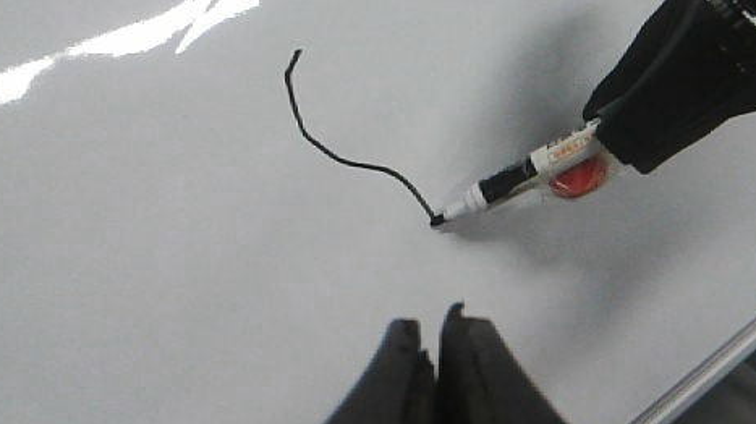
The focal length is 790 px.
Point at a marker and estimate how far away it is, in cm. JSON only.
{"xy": [578, 146], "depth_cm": 35.4}
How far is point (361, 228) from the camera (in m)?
0.362
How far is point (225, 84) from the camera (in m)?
0.328
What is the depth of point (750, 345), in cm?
49.9
